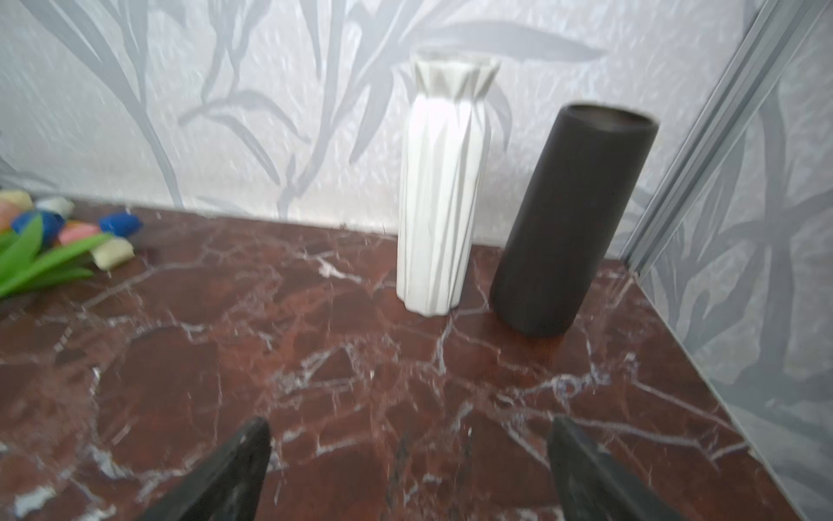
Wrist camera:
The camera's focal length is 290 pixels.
<question>To tow the dark cylindrical vase near <600, 142> farther from the white vase near <447, 129>, which way should the robot drag it, right or left?</question>
<answer>right</answer>
<question>If the dark cylindrical vase near <600, 142> were pushed straight toward the white vase near <447, 129>, which way would it move from the camera's view, right or left?</question>
<answer>left</answer>
